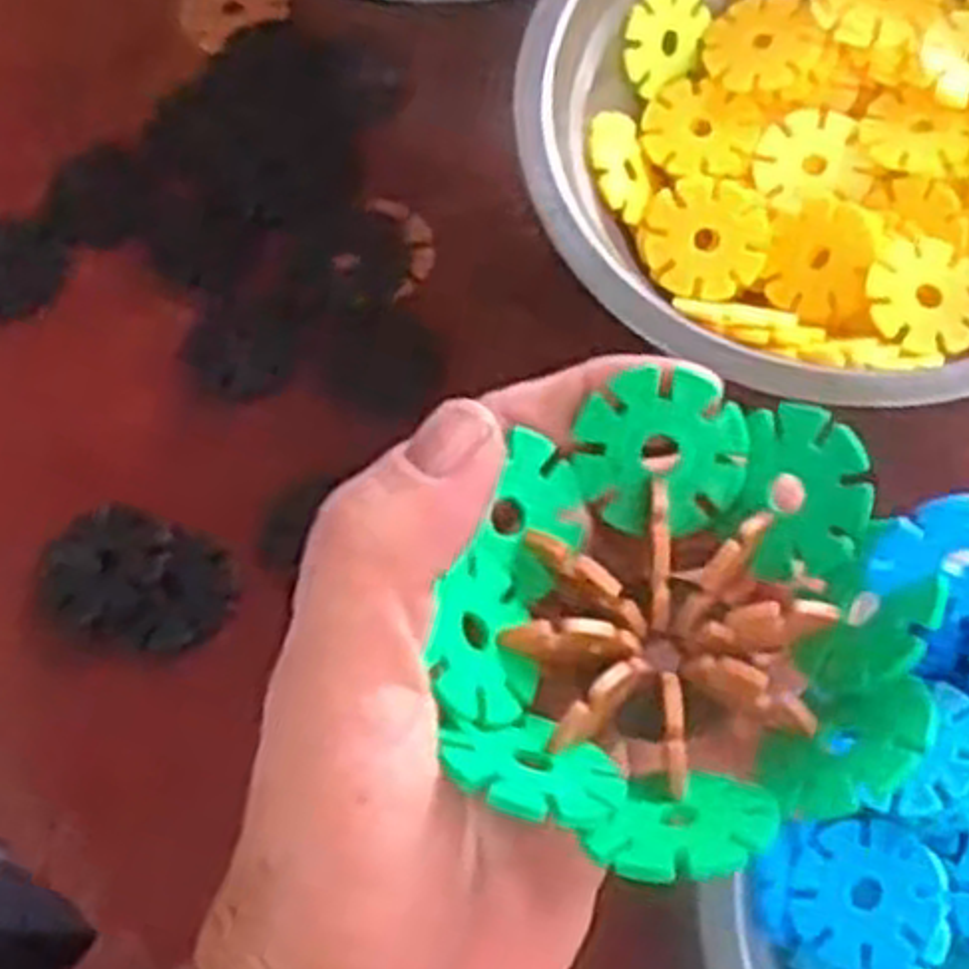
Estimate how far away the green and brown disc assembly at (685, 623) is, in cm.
24.6
